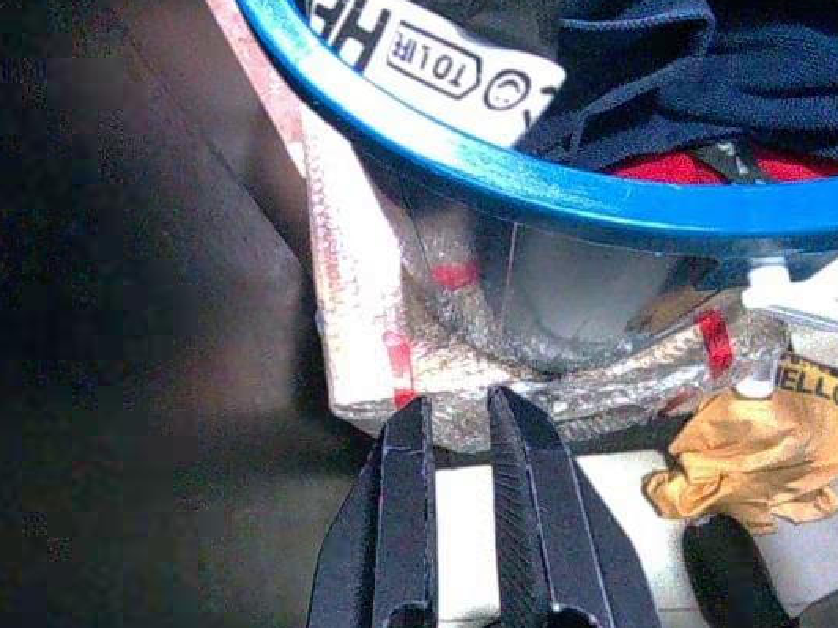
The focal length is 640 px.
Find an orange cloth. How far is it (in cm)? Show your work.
Pixel: (758, 460)
Endpoints: (734, 515), (800, 358)
Span in pixels = √((800 − 734)² + (515 − 358)²) = 170 px
Actual span ≈ 16.2 cm
Depth = focal length × actual span / span in pixels = 640 × 16.2 / 170 = 61.0 cm
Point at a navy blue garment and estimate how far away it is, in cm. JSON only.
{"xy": [687, 51], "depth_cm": 18.9}
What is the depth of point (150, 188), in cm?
28.6
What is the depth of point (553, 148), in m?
0.217
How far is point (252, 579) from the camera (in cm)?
33.8
